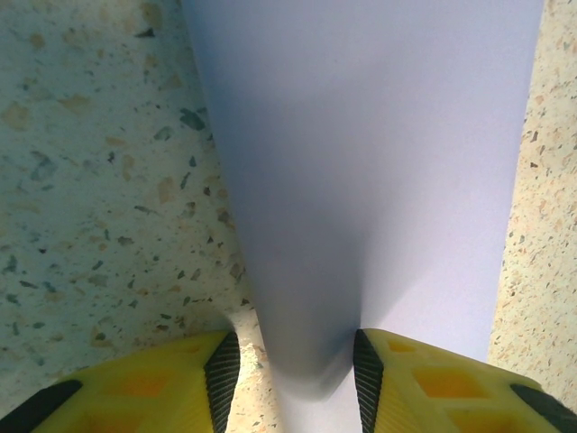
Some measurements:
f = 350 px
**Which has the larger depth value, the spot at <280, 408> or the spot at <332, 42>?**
The spot at <280, 408>

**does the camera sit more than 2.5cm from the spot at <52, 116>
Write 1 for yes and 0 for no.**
1

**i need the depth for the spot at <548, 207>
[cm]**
12.6cm

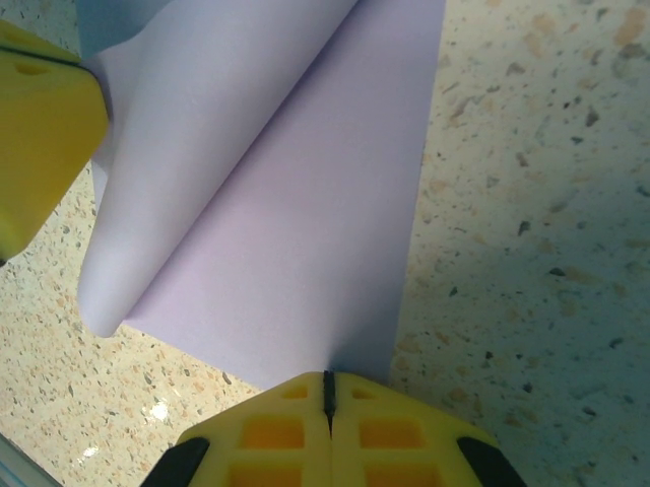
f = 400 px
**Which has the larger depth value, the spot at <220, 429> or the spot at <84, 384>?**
The spot at <84, 384>

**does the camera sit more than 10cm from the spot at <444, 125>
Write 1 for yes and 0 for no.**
0

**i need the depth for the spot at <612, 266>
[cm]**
6.1cm

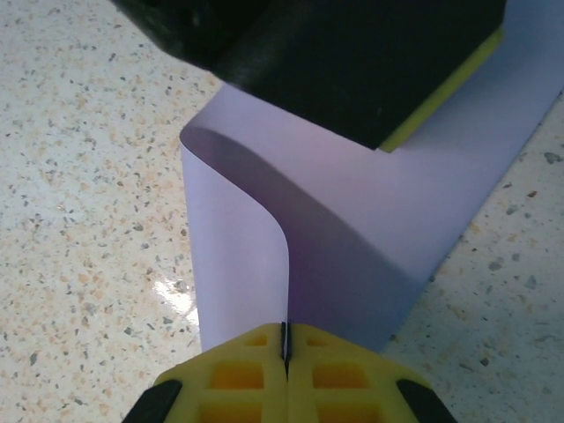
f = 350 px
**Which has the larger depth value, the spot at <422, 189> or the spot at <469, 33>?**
The spot at <422, 189>

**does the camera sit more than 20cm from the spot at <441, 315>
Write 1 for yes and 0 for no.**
0

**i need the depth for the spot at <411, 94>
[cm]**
6.9cm

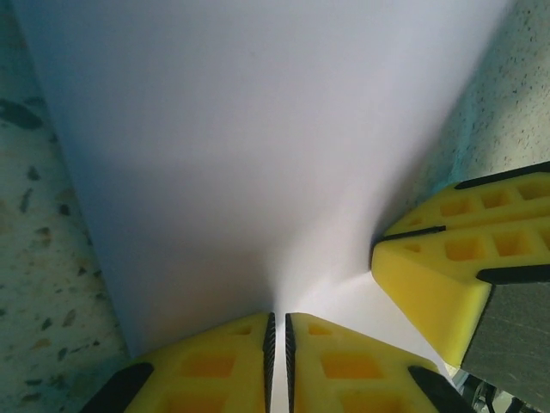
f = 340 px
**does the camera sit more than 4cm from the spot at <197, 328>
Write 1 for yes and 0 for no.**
1

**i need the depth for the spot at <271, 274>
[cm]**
8.7cm

